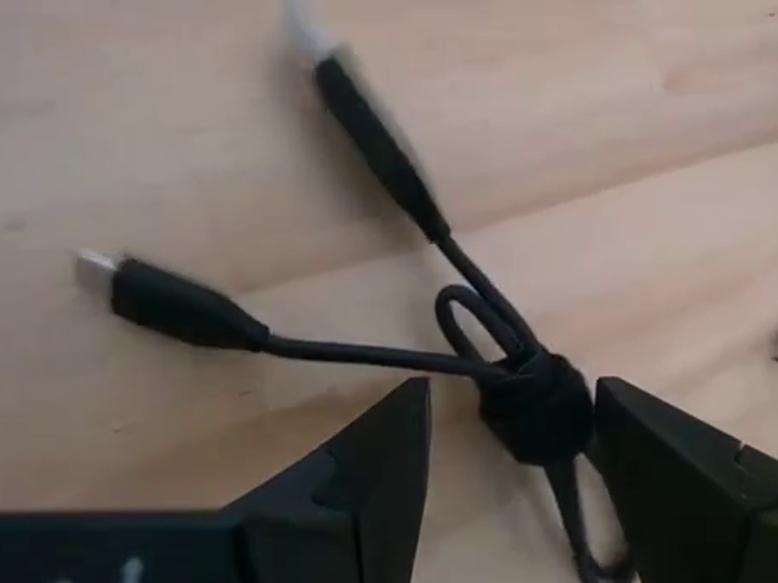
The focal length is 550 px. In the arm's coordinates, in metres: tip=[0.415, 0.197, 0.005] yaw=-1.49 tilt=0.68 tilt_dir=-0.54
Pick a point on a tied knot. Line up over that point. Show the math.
Tied knot: at (536, 404)
Spot straight below the gripper: (517, 406)
Gap right in the image ≈ 0.003 m
Gap up in the image ≈ 0.000 m
Image right, in the arm's axes = (cos(yaw), sin(yaw)) = (cos(-1.49), sin(-1.49)) = (0.081, -0.997)
Image up, in the arm's axes = (-sin(yaw), cos(yaw)) = (0.997, 0.081)
Move = gap right * image right + gap up * image up = 0.003 * (0.081, -0.997) + 0.000 * (0.997, 0.081) = (0.000, -0.003) m
Goal = tip + move = (0.415, 0.197) + (0.000, -0.003) = (0.415, 0.194) m
Length of the move = sqrt(0.000^2 + (-0.003)^2) = 0.003 m
Lined up already (within 0.02 m)? 0.003 < 0.02, so yes
